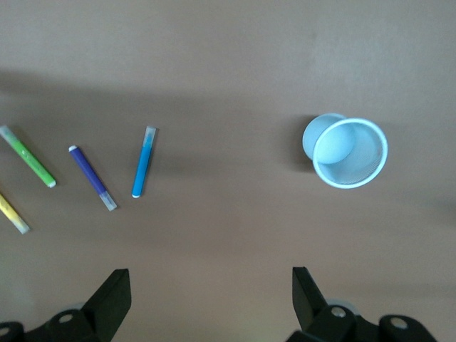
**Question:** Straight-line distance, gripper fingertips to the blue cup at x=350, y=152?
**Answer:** Approx. 336mm.

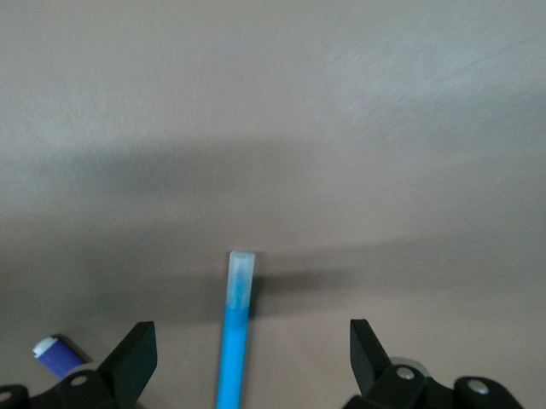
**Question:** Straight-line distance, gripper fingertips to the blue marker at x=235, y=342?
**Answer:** Approx. 62mm.

